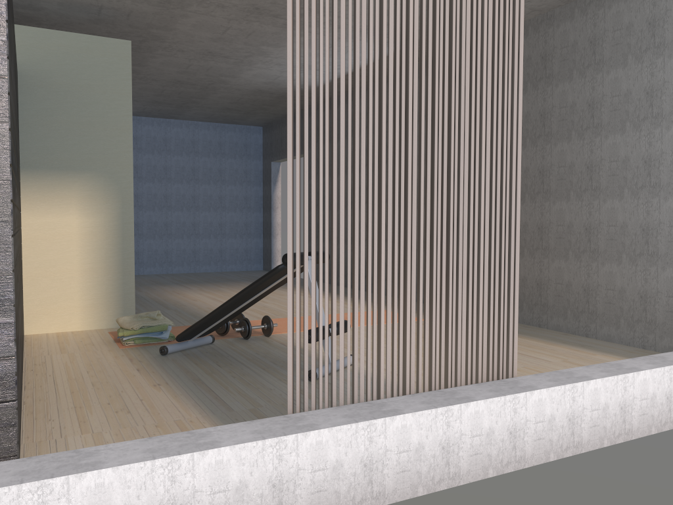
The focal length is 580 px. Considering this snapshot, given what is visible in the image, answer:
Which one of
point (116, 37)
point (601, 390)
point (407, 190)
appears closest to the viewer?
point (407, 190)

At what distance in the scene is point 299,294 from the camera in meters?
2.07

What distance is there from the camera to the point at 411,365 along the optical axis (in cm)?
232

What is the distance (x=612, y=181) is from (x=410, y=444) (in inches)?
131

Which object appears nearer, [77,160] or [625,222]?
[625,222]

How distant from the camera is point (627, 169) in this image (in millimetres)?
4419

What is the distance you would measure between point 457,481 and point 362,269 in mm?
870

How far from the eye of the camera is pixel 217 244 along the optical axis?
1092 cm

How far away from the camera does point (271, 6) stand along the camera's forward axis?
4.95 meters

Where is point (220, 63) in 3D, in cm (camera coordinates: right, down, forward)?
(-134, -219, 674)

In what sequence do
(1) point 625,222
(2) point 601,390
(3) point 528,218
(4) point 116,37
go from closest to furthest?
(2) point 601,390 < (1) point 625,222 < (3) point 528,218 < (4) point 116,37

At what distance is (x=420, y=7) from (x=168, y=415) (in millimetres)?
2159

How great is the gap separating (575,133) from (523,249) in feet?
3.70

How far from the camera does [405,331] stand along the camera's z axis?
232cm

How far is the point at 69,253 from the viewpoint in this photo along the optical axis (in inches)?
194

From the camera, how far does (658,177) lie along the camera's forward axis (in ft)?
13.8

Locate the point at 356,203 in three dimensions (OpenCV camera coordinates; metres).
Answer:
(0.07, -0.18, 2.16)

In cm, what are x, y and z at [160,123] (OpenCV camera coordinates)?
(-313, -228, 1032)

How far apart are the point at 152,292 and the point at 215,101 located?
3.12 metres

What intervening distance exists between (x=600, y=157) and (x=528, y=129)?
0.83 m

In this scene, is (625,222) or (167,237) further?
(167,237)

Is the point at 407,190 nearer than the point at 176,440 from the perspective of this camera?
No

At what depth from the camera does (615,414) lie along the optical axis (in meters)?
2.59
